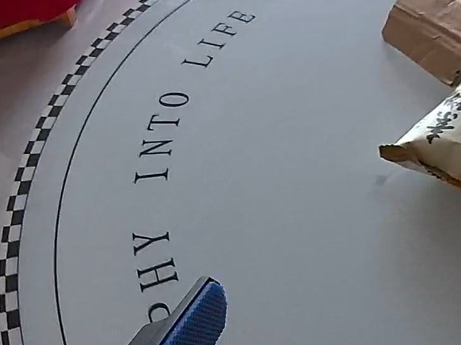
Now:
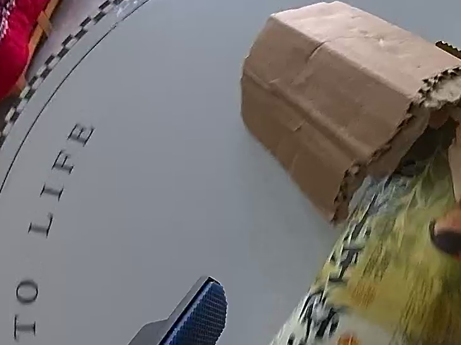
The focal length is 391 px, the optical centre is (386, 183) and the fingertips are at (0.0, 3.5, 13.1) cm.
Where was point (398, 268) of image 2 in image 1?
out of view
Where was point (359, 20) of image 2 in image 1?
out of view
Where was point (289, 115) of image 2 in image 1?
[431, 31]
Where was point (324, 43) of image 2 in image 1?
out of view
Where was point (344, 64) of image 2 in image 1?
out of view
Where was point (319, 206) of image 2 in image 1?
[442, 78]
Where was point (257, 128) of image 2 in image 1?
[395, 41]
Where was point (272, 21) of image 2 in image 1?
out of view
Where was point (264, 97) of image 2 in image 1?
[412, 21]
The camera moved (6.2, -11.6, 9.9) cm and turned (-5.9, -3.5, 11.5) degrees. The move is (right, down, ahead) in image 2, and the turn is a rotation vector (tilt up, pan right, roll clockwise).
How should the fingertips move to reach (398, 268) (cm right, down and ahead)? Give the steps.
Same point in image 1: out of view, so can't triangulate
Depth by eye ≈ 12.2 cm
Right of the camera = (x - centre x) · depth / focal length = (398 - 386) · 12.2 / 391 = 0.4 cm
Down from the camera = (y - centre y) · depth / focal length = (268 - 183) · 12.2 / 391 = 2.7 cm
Offset = (right, down, depth) - fingertips = (0.4, 2.7, 12.2) - (0.0, 3.5, 13.1) = (0.4, -0.8, -0.9) cm
If I closed now, would that point be between the fingertips? yes
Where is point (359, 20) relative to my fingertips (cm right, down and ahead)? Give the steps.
Same point in image 1: out of view, so can't triangulate
Depth by eye ≈ 15.9 cm
Right of the camera ≈ -1.2 cm
Down from the camera ≈ -7.1 cm
Offset = (right, down, depth) - fingertips = (-1.2, -7.1, 15.9) - (0.0, 3.5, 13.1) = (-1.2, -10.6, 2.8) cm
If I closed now, would that point be between the fingertips? no
